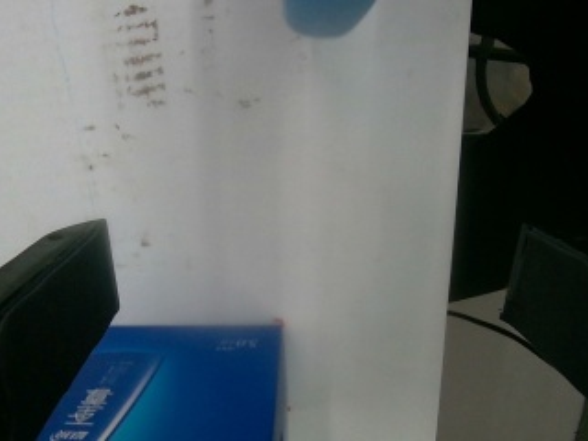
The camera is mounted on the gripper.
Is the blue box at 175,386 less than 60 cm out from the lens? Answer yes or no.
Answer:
yes
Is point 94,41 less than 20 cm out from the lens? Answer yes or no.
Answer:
no
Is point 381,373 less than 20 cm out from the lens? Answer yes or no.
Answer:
no
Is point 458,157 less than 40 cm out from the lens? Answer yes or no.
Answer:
yes
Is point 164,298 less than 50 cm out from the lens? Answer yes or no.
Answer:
yes
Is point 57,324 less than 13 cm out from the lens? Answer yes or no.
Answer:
yes
